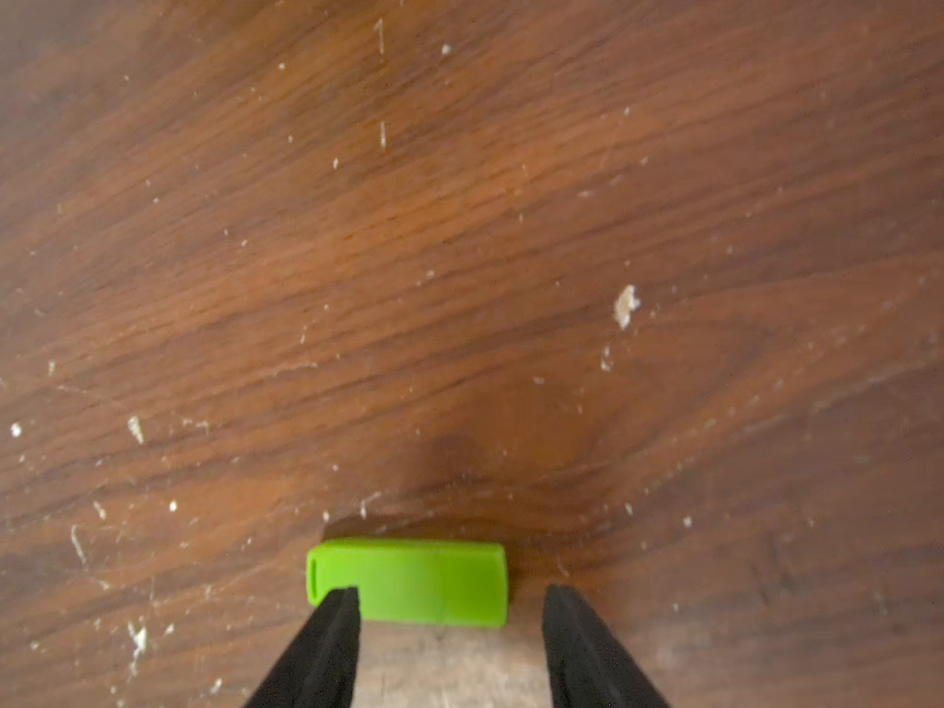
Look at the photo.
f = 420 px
jaw tip to the green usb flash drive distance (m) = 0.021
